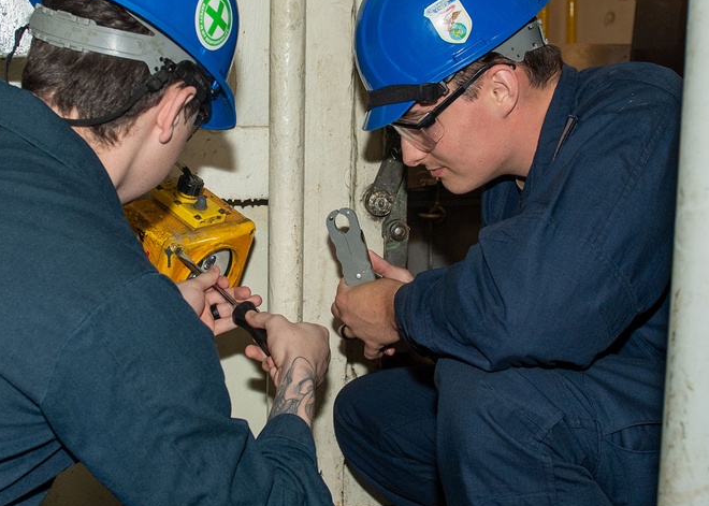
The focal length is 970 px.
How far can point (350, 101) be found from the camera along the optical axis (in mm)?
2109

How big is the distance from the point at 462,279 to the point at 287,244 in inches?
20.2

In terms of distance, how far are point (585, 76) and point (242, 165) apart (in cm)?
76

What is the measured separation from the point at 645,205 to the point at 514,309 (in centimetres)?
27

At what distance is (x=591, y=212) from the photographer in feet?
5.23

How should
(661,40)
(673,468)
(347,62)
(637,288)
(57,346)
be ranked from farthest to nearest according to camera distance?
1. (661,40)
2. (347,62)
3. (637,288)
4. (57,346)
5. (673,468)

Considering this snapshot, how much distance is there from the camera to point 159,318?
116cm

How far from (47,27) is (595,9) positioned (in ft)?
12.2

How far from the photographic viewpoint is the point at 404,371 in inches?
87.7

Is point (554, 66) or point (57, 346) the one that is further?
point (554, 66)

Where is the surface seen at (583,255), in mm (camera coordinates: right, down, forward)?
(369, 4, 1581)

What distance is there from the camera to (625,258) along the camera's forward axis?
1598mm

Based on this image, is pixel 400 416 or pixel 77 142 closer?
pixel 77 142

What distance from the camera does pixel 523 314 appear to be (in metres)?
1.60

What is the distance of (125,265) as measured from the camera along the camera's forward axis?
1.16 meters

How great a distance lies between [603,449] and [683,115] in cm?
97

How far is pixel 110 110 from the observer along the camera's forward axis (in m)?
1.38

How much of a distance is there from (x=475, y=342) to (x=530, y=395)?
0.13 m

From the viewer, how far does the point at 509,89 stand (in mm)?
1818

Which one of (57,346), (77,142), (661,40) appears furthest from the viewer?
(661,40)

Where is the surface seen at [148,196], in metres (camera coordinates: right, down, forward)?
(-0.42, -0.12, 1.96)

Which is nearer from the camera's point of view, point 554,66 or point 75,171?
point 75,171

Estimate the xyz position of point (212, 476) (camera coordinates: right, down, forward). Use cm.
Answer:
(-18, 28, 119)
